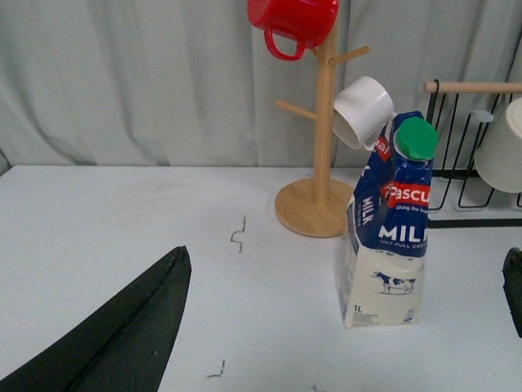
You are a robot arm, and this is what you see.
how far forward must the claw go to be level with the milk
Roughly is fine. Around 6 inches.
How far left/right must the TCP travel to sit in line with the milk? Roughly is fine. Right 2 inches.
